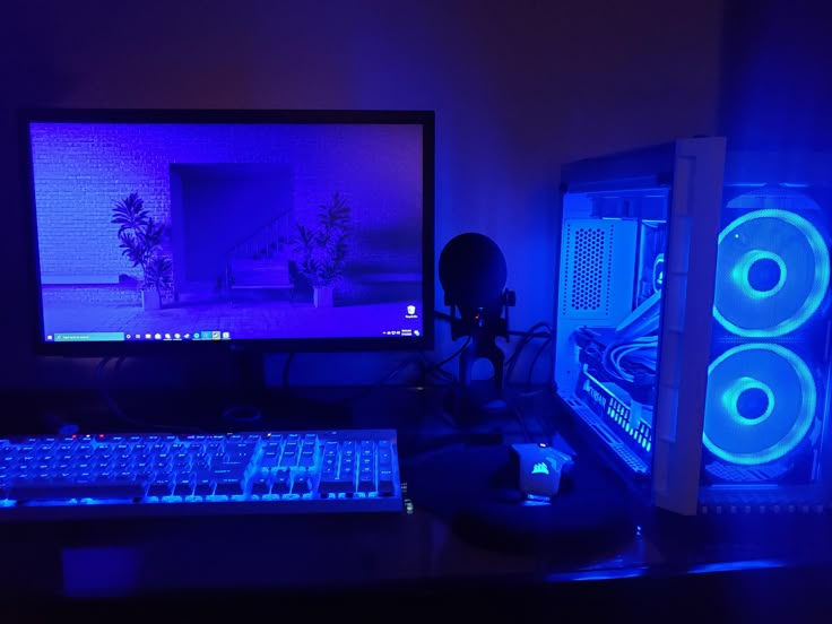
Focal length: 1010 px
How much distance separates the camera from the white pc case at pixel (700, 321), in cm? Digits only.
109.4
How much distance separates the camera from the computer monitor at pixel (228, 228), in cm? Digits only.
141.0
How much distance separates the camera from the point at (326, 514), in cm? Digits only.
115.8
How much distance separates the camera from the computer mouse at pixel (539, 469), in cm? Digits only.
117.9
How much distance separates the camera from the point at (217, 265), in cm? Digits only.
141.8
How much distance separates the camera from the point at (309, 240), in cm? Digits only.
142.6
